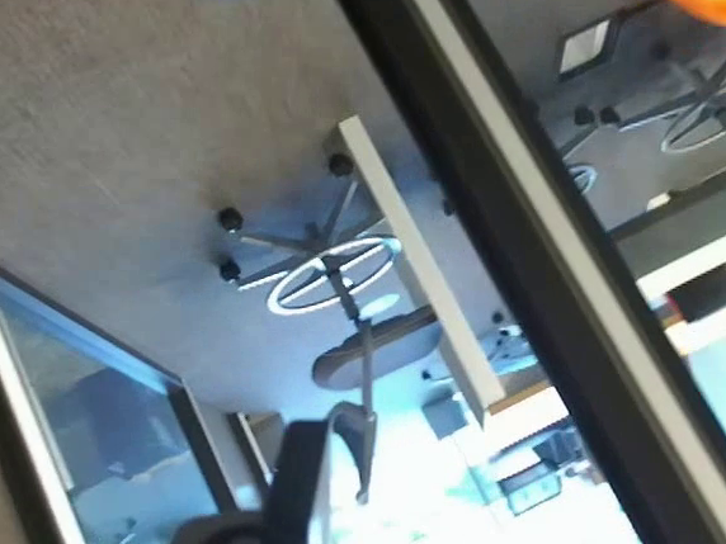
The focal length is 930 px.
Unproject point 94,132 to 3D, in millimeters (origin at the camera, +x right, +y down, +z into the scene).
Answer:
(-671, -348, 2401)

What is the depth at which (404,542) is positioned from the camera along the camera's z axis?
19.244 ft

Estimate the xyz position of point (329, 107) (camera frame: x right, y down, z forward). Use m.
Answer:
(-0.095, -0.478, 2.752)

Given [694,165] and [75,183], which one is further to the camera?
[694,165]

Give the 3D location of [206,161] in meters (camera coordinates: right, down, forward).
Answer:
(-0.451, -0.317, 2.748)

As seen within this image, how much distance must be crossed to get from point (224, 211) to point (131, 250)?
12.60 inches

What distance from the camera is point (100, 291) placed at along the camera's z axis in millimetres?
3217

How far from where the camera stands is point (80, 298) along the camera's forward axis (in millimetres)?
3212

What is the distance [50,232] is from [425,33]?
2081 mm

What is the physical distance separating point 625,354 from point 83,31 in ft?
5.345

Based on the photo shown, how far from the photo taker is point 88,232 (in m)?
2.831

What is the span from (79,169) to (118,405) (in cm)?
181.1

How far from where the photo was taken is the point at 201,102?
2.463m

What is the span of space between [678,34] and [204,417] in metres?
2.905

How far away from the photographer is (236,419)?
17.525 feet

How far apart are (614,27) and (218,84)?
1.386m

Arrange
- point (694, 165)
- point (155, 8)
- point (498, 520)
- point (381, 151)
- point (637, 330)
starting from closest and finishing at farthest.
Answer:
point (637, 330)
point (155, 8)
point (381, 151)
point (694, 165)
point (498, 520)

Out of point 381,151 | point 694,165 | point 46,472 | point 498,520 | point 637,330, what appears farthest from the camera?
point 498,520

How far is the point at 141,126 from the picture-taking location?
2461 millimetres

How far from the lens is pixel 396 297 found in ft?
12.821

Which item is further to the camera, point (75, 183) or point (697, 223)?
point (75, 183)

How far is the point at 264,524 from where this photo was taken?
12.0cm

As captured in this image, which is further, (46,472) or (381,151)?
(381,151)
